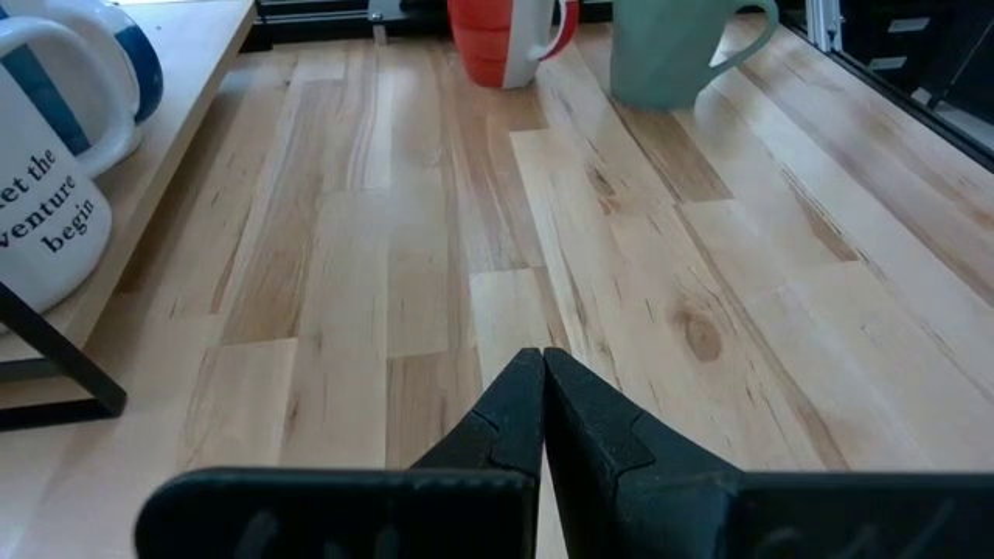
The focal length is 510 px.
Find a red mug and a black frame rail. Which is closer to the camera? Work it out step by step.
Red mug: pixel (499, 25), depth ~ 37.7 cm
Black frame rail: pixel (64, 362), depth ~ 19.2 cm
Depths: 19.2 < 37.7
Closer to the camera: black frame rail
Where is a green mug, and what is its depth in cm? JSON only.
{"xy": [668, 30], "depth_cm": 35.2}
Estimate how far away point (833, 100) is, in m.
0.408
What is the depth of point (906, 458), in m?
0.203
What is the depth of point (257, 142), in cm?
37.3
